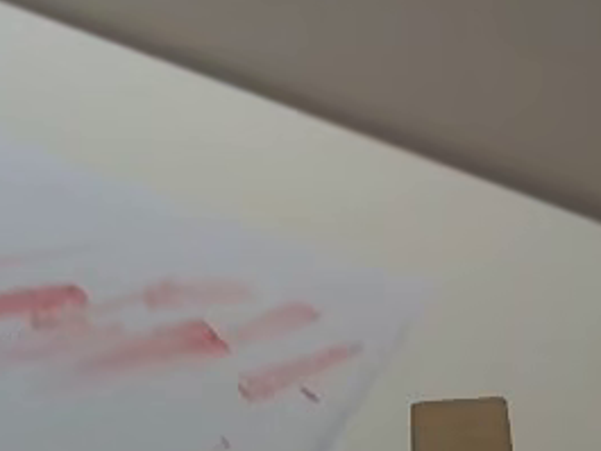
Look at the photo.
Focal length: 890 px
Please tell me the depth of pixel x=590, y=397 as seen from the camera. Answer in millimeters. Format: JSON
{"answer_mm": 287}
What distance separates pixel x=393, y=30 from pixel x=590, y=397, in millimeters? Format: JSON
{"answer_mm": 187}
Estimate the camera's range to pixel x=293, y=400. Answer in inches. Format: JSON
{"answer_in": 11.1}
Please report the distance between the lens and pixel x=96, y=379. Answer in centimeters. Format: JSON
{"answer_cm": 28.5}
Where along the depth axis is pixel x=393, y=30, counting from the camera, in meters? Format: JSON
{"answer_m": 0.393}
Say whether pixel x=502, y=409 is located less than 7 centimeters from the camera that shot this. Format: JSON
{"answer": false}
